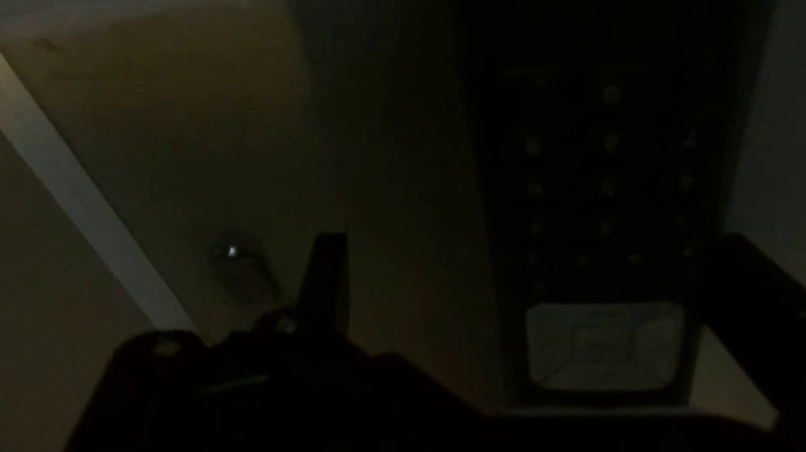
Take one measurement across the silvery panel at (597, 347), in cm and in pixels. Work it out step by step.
Actual span ≈ 3.5 cm
Opposite edges: (527, 348), (682, 347)
Span in pixels = sqrt((682 - 527)^2 + (348 - 347)^2) = 155 px
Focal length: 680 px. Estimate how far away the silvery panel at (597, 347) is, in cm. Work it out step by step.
Depth = focal length * actual span / span in pixels = 680 * 3.5 / 155 = 15.4 cm
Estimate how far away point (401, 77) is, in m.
0.140
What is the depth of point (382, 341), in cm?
20.3
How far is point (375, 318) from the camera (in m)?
0.196
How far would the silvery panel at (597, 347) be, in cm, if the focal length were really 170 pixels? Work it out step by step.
Depth = focal length * actual span / span in pixels = 170 * 3.5 / 155 = 3.8 cm
